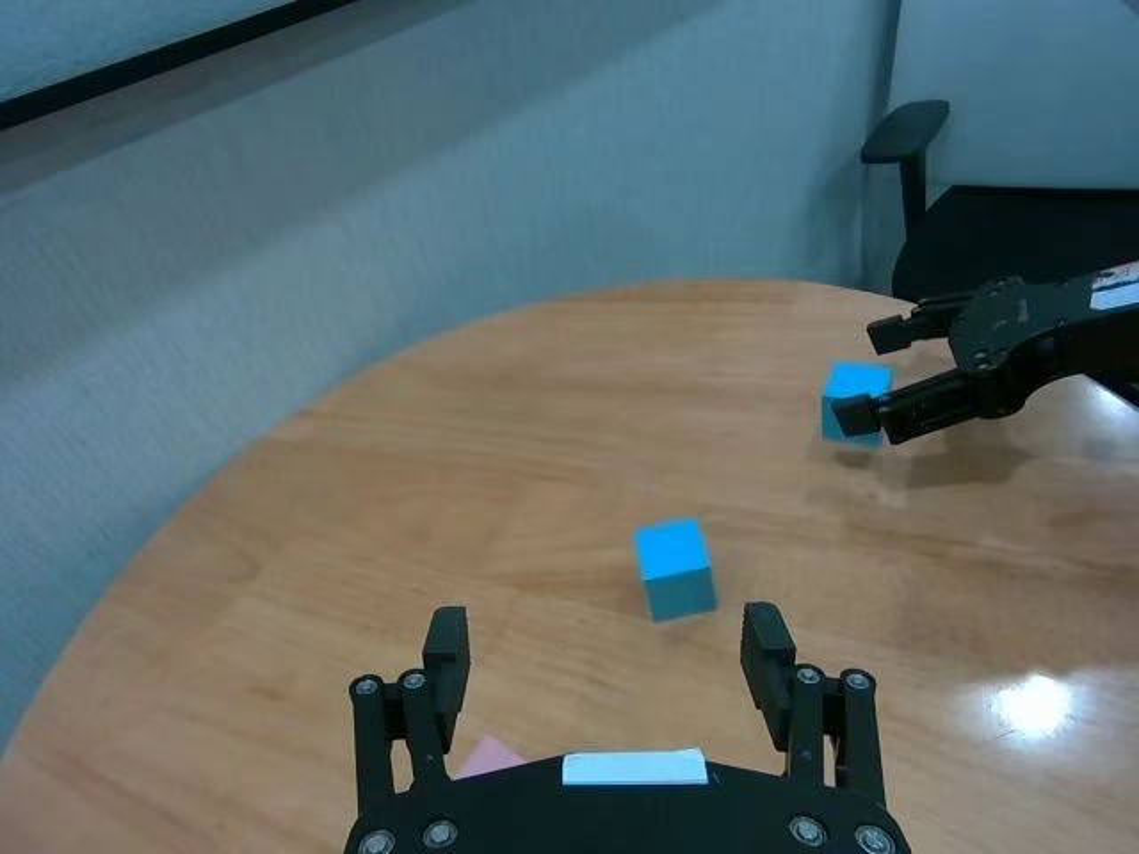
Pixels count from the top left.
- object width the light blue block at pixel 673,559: 3.0 cm
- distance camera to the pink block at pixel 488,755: 25.4 cm
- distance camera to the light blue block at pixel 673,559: 30.4 cm
